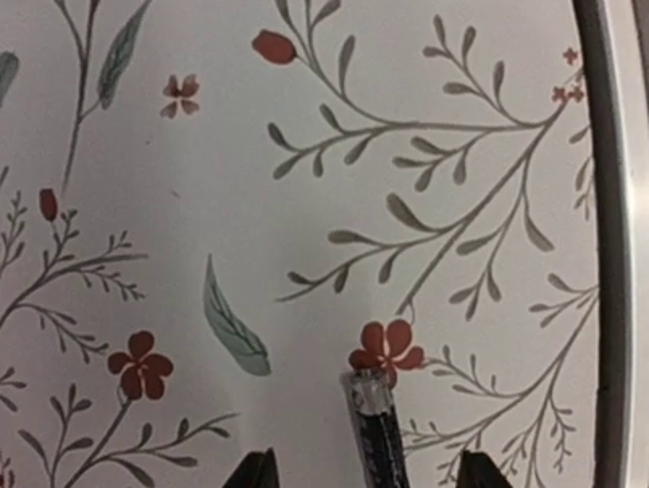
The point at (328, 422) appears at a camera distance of 13.7 cm.
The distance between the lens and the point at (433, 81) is 12.6 cm.
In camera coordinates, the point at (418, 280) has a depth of 13.2 cm.
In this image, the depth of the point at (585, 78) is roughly 12.5 cm.
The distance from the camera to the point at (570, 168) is 12.8 cm.
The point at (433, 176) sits 12.9 cm from the camera.
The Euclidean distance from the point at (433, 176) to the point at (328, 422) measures 6.7 cm.
